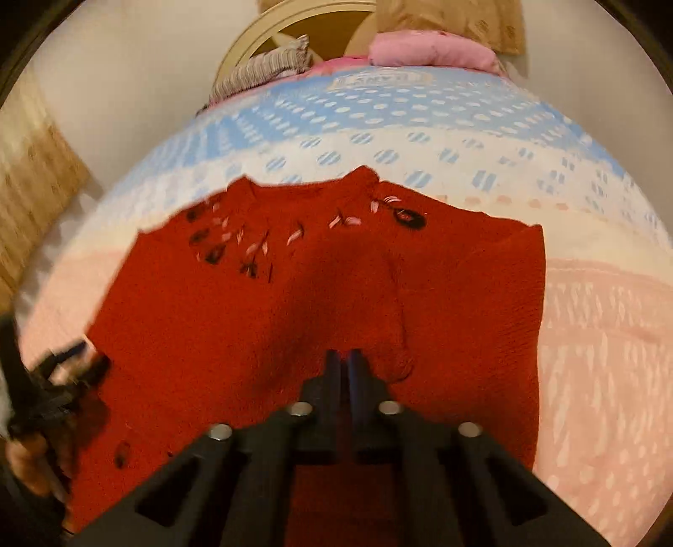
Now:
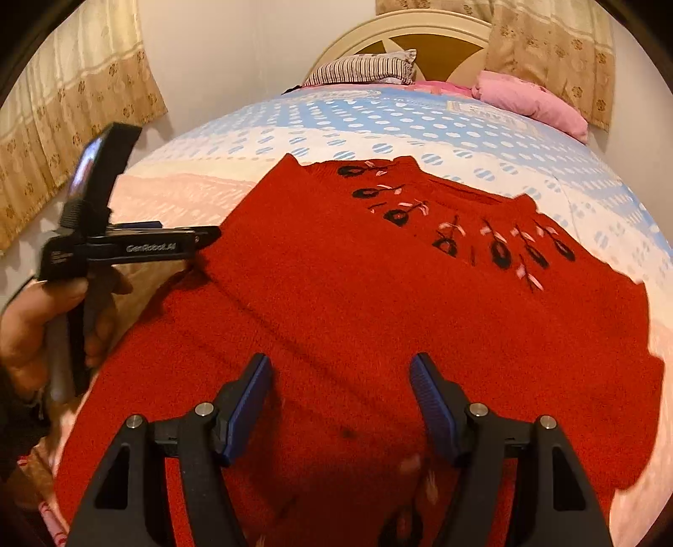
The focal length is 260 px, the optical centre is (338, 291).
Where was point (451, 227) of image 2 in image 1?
[257, 247]
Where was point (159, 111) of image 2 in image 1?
[84, 177]
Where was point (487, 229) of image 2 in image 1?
[297, 234]
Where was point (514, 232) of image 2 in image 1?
[334, 222]
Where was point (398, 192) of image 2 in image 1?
[224, 223]
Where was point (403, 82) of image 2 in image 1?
[298, 72]
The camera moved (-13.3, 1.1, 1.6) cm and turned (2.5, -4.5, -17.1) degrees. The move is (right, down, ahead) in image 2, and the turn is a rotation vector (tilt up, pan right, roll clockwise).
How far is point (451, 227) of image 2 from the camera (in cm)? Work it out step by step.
In image 1: (257, 247)
Lens distortion: too large to triangulate
Depth ≈ 19.8 cm
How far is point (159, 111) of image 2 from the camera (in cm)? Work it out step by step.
In image 1: (84, 177)
Lens distortion: too large to triangulate
Depth ≈ 101.9 cm
